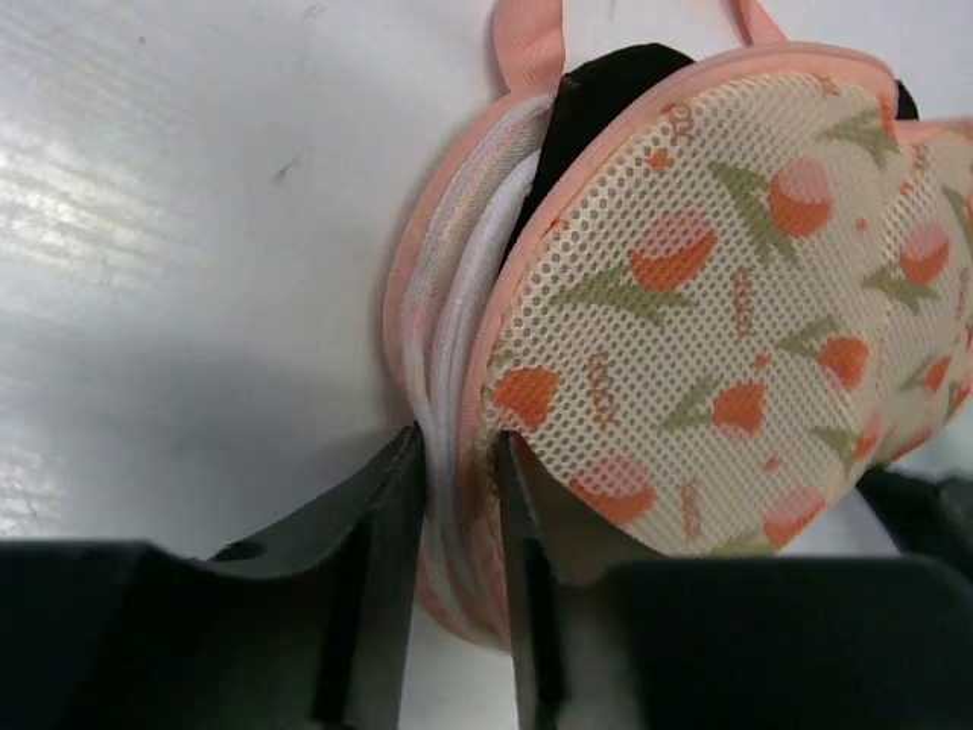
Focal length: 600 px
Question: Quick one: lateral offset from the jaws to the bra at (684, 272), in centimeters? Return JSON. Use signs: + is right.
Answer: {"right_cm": 5.8}

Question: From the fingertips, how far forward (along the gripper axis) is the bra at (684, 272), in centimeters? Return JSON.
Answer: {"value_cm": 3.9}

